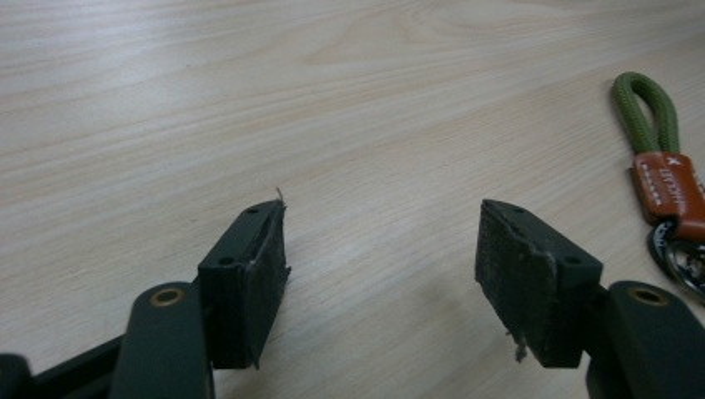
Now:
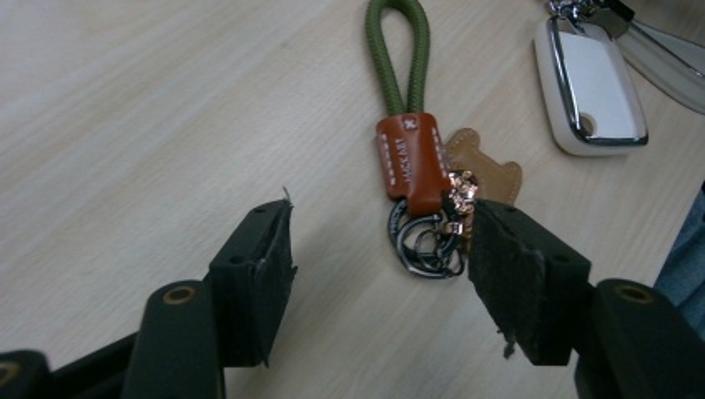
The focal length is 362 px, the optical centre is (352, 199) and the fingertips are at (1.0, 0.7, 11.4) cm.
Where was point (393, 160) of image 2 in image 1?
[656, 185]
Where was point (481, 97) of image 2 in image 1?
out of view
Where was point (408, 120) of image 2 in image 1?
[671, 157]
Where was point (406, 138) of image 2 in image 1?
[671, 170]
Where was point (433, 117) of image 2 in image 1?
[691, 163]
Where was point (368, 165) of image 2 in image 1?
[622, 188]
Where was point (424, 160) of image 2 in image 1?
[689, 191]
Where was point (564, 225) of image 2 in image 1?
out of view
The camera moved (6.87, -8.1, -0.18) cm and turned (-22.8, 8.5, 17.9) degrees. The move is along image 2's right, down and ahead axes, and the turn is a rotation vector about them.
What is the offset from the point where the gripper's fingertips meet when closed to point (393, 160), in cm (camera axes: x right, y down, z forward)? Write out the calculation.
Same point in image 1: (656, 185)
Lens distortion: small
With the camera's turn undone = (656, 185) rotated by (22.8, -8.5, -17.9) degrees = (569, -51)
Shift in y = -51 - 160 = -211 px
Pixels from centre = -51 - 199 = -250 px
Depth = (focal length × move down - pixels from centre × move ahead) / shift = (362 × (-8.1) - (-250) × (-0.18)) / (-211) = (-2932.2 - 45) / (-211) = -2977.2 / (-211) = 14.1 cm
Right of the camera = (x - centre x) × depth / focal length = (393 - 352) × 14.1 / 362 = 1.6 cm
Down from the camera = (y - centre y) × depth / focal length = (160 - 199) × 14.1 / 362 = -1.5 cm
Offset = (right, down, depth) - fingertips = (1.6, -1.5, 14.1) - (1.0, 0.7, 11.4) = (0.6, -2.2, 2.7) cm
If I closed now, would that point be between the fingertips? no
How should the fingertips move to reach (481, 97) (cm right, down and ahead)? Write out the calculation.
Same point in image 1: out of view, so can't triangulate
Depth ≈ 16.5 cm
Right of the camera = (x - centre x) × depth / focal length = (481 - 352) × 16.5 / 362 = 5.9 cm
Down from the camera = (y - centre y) × depth / focal length = (97 - 199) × 16.5 / 362 = -4.6 cm
Offset = (right, down, depth) - fingertips = (5.9, -4.6, 16.5) - (1.0, 0.7, 11.4) = (4.9, -5.3, 5.1) cm
If I closed now, would that point be between the fingertips? no
